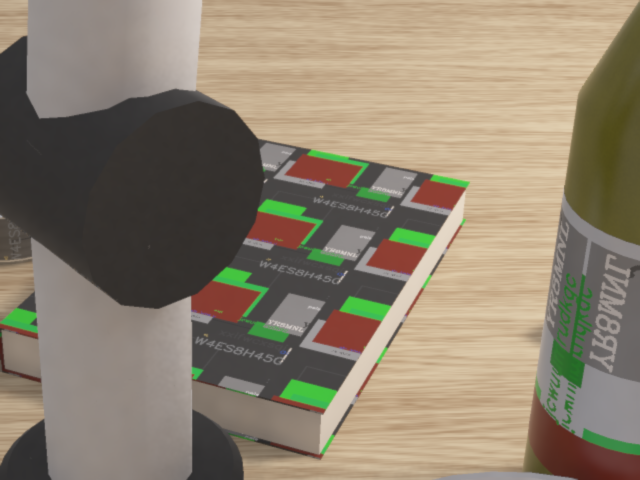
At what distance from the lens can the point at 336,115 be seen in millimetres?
898

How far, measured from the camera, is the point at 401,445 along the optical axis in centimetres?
59.5

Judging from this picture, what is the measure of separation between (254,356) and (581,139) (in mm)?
206

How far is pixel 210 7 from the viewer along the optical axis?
3.505 feet

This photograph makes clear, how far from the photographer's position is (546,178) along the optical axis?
2.723ft

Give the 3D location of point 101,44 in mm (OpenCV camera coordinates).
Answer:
(-67, -60, 411)

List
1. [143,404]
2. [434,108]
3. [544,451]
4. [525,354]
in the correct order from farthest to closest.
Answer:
[434,108], [525,354], [544,451], [143,404]

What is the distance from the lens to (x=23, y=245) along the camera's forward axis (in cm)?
70.7

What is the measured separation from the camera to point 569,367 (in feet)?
1.624

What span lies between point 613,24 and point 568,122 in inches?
8.02

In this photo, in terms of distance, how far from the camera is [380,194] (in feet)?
2.452

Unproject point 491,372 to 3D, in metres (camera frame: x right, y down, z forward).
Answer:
(0.083, 0.064, 0.647)

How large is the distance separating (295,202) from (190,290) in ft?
0.940

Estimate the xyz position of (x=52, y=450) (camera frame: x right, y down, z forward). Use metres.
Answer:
(-0.100, 0.079, 0.502)

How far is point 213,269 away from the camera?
45.6 cm

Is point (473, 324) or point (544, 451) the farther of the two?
point (473, 324)

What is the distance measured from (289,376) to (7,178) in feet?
0.641

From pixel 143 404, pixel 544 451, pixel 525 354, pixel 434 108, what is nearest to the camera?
pixel 143 404

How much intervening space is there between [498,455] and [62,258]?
9.60 inches

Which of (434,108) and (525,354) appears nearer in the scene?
(525,354)

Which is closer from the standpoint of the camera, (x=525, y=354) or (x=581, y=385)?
(x=581, y=385)

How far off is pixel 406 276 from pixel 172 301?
241 millimetres

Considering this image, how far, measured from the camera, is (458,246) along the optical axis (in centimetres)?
75.2
